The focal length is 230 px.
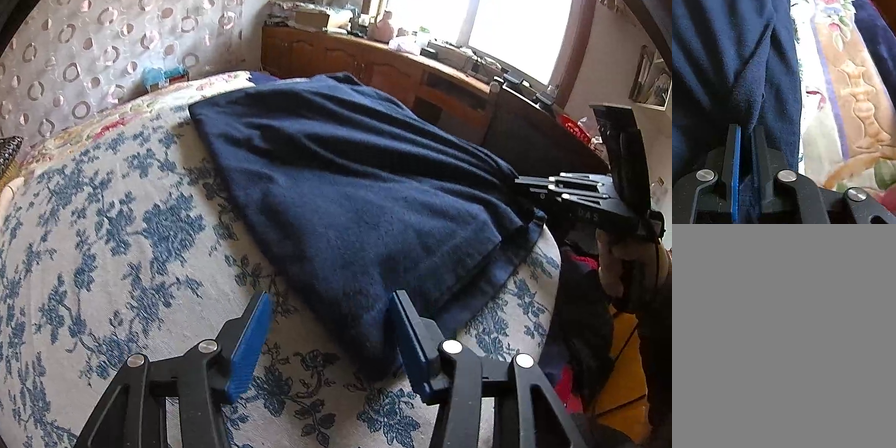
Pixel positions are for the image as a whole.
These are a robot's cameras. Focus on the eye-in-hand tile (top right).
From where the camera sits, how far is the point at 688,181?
0.074m

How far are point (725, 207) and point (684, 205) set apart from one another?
1.4 centimetres

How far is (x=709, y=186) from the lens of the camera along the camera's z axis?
0.246ft

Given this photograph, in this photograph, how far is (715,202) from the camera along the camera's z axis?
72 mm

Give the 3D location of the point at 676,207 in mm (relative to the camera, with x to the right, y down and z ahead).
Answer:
(-32, 32, 62)

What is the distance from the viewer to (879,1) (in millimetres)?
1372

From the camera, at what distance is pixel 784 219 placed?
73mm

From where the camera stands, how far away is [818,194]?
7.3 cm

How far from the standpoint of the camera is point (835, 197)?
0.079 meters

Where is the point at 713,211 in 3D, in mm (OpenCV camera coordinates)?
(-22, 34, 68)

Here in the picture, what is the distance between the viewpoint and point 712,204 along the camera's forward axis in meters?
0.071
